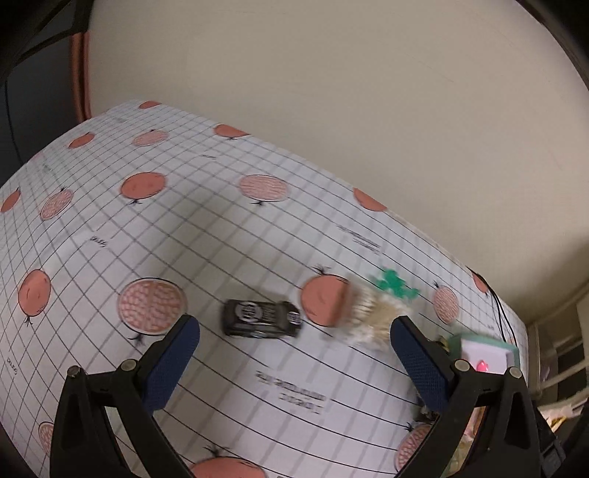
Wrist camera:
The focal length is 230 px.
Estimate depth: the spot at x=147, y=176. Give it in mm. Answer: It's 269 mm away.
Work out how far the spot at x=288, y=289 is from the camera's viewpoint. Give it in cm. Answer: Looks like 23.2 cm.
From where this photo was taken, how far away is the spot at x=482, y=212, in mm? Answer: 311 mm.
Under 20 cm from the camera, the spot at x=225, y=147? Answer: nope
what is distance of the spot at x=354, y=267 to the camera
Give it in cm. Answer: Somewhere near 27.1 cm.
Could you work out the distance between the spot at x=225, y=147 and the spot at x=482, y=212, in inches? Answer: Just about 19.2 in.
